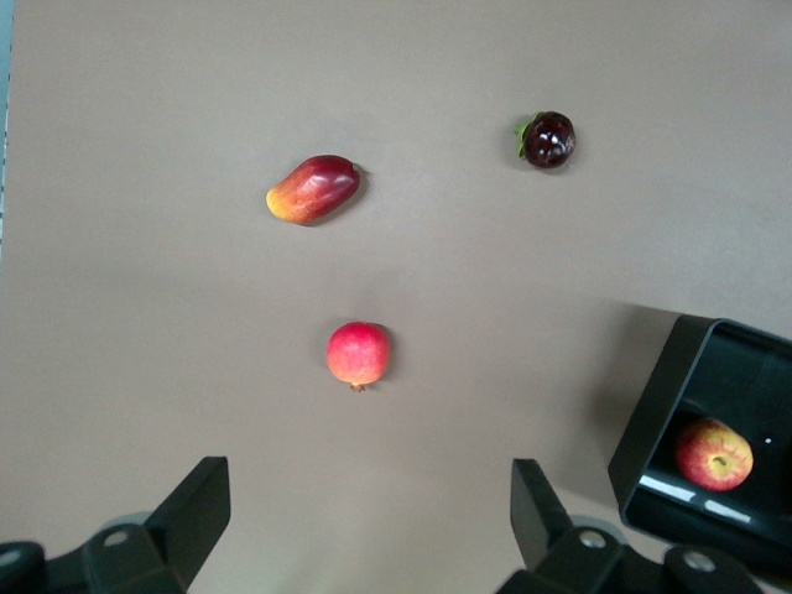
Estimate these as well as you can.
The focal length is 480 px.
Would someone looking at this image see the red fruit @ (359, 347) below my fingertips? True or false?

False.

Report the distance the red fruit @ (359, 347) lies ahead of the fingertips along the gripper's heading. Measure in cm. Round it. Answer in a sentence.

Depth-wise, along the approach, the red fruit @ (359, 347) lies in front of the fingers by 41 cm.

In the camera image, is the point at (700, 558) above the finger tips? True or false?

False.

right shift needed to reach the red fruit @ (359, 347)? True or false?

False.

